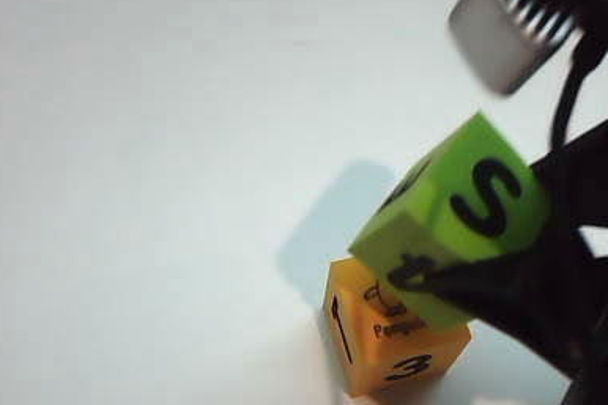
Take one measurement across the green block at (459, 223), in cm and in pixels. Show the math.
Real size ~ 7.0 cm
Opposite edges: (396, 289), (522, 159)
Apparent size = sqrt((522 - 396)**2 + (289 - 159)**2) = 181 px
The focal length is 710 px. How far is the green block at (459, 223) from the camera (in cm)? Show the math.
Depth = focal length * real size / apparent size = 710 * 7.0 / 181 = 27.5 cm
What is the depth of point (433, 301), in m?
0.28
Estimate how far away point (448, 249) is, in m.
0.24
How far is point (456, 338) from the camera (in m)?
0.31
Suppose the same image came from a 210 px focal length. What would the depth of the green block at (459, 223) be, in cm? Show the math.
Depth = focal length * real size / apparent size = 210 * 7.0 / 181 = 8.1 cm
